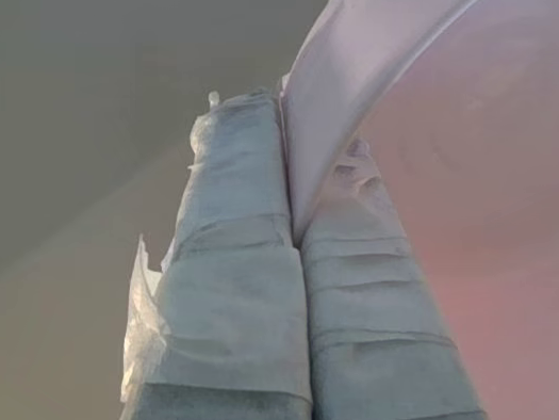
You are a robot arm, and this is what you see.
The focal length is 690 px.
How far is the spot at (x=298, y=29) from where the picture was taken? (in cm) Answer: About 59.4 cm.
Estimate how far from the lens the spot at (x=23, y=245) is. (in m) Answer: It's 0.591 m away.
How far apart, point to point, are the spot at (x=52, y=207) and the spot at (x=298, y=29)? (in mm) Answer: Close to 267 mm.
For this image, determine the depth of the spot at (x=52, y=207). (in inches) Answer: Estimated at 23.3 in.
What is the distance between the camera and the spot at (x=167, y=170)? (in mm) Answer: I'd say 604 mm.
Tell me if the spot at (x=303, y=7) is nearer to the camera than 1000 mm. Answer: yes
